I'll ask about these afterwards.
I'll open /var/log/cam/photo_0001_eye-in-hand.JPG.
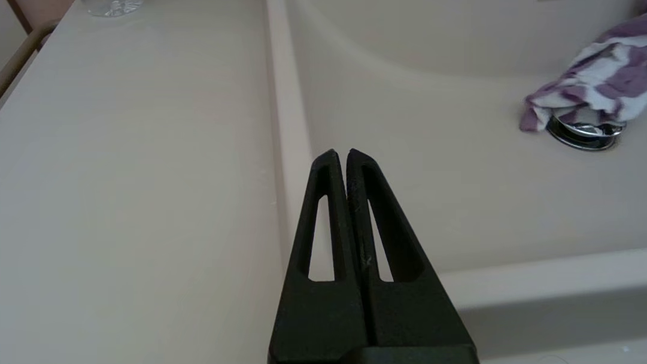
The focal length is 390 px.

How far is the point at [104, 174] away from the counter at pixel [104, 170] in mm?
5 millimetres.
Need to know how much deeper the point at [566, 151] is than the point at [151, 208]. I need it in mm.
134 millimetres.
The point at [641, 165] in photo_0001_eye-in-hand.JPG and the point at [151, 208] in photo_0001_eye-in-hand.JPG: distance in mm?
438 millimetres.
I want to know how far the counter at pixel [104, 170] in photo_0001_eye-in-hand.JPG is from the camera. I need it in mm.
280 millimetres.
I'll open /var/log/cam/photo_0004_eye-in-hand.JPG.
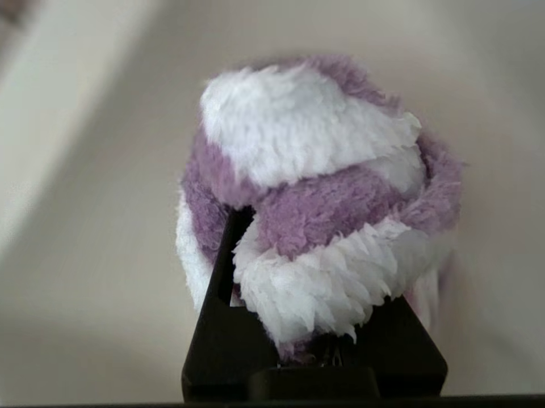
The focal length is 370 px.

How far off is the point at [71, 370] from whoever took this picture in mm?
225 millimetres.
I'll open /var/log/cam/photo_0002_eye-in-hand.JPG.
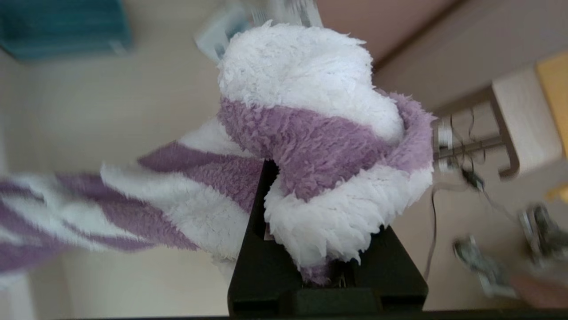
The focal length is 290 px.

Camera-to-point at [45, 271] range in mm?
293 millimetres.
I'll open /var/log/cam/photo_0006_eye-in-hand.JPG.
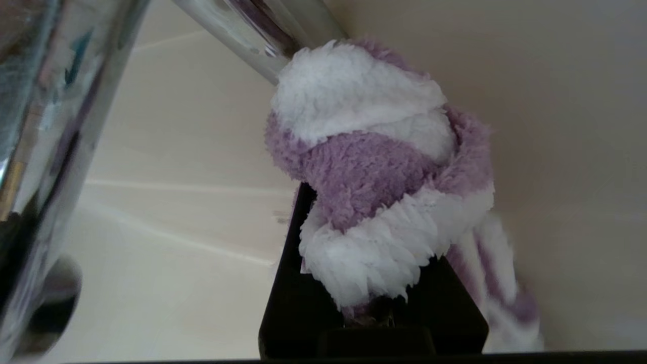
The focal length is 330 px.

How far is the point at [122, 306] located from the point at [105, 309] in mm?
16 millimetres.
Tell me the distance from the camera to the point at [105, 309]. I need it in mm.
339 millimetres.
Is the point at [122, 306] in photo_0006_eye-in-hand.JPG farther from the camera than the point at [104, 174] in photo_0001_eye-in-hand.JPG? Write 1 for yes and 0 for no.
1
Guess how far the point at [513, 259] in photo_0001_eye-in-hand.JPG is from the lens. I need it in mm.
302 millimetres.
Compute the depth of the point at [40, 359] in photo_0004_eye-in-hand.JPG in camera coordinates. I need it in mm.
220 millimetres.
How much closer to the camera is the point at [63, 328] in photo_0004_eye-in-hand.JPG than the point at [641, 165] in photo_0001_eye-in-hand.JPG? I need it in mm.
145 millimetres.
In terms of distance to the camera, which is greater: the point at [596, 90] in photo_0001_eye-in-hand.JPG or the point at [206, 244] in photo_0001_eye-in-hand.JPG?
The point at [596, 90] in photo_0001_eye-in-hand.JPG.
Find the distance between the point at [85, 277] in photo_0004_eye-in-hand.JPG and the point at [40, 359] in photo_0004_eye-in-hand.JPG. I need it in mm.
55 millimetres.
